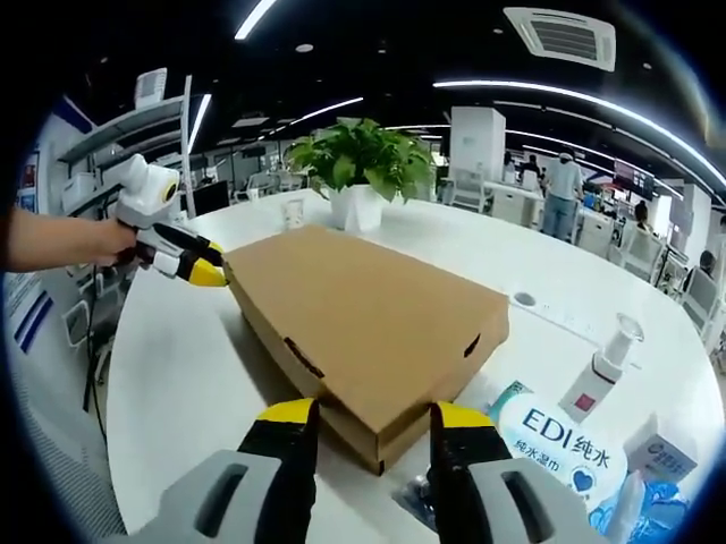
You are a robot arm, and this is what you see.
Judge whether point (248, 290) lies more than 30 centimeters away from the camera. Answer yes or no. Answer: no
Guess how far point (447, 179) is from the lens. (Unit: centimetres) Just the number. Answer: 306.4
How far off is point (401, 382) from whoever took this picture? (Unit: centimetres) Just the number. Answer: 10.5
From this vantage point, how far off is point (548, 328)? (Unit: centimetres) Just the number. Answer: 27.6
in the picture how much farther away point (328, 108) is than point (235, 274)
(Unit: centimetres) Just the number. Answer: 409.0
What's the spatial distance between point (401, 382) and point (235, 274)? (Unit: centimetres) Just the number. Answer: 18.5
